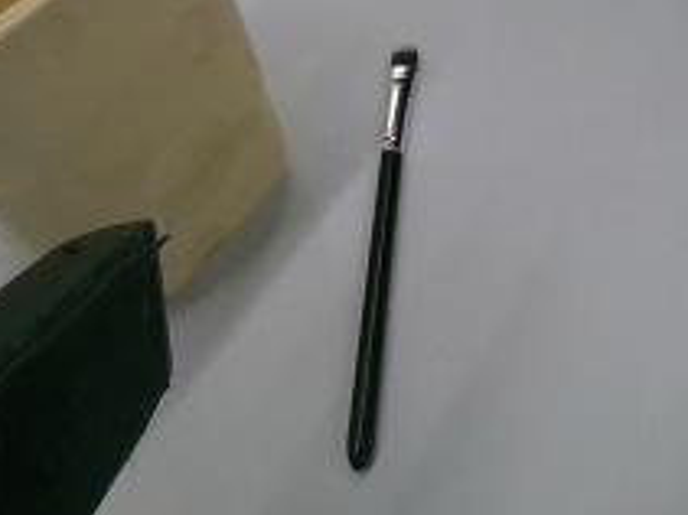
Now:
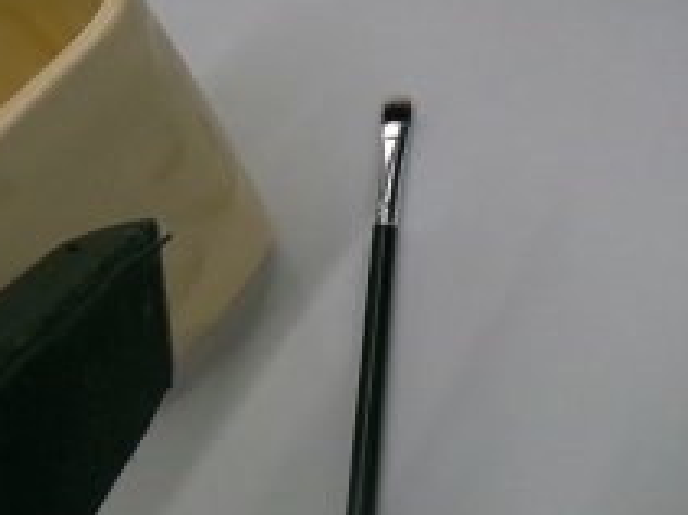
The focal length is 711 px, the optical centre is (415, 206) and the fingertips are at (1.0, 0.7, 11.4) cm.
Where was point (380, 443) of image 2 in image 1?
[383, 354]
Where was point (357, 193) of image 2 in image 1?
[366, 126]
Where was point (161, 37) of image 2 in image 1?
out of view
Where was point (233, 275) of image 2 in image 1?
[250, 190]
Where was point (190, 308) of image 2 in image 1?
[212, 207]
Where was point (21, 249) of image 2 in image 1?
[76, 97]
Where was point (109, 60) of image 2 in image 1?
out of view
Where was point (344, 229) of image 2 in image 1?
[353, 157]
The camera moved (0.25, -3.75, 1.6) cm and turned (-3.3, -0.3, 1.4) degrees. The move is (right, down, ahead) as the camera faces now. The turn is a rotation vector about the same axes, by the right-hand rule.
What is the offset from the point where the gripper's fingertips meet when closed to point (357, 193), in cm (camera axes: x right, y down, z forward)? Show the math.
Same point in image 1: (366, 126)
Lens distortion: small
Corrected for the turn = (366, 126) rotated by (3.3, 0.3, -1.4) degrees = (367, 85)
Parallax in y = 85 - 193 = -108 px
Pixels from centre = 85 - 206 = -121 px
Depth = (focal length · move down - pixels from centre · move ahead) / parallax = (711 · (-3.75) - (-121) · 1.6) / (-108) = (-2666.25 - (-193.6)) / (-108) = -2472.65 / (-108) = 22.9 cm
Right of the camera = (x - centre x) · depth / focal length = (357 - 415) · 22.9 / 711 = -1.9 cm
Down from the camera = (y - centre y) · depth / focal length = (193 - 206) · 22.9 / 711 = -0.4 cm
From the fingertips = (right, down, depth) - fingertips = (-1.9, -0.4, 22.9) - (1.0, 0.7, 11.4) = (-2.9, -1.1, 11.5) cm
If I closed now, would that point be between the fingertips? no
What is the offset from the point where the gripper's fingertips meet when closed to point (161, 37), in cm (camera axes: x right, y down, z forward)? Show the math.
Same point in image 1: out of view, so can't triangulate
Depth ≈ 14.8 cm
Right of the camera = (x - centre x) · depth / focal length = (161 - 415) · 14.8 / 711 = -5.3 cm
Down from the camera = (y - centre y) · depth / focal length = (37 - 206) · 14.8 / 711 = -3.5 cm
From the fingertips = (right, down, depth) - fingertips = (-5.3, -3.5, 14.8) - (1.0, 0.7, 11.4) = (-6.3, -4.2, 3.4) cm
If I closed now, would that point be between the fingertips? no
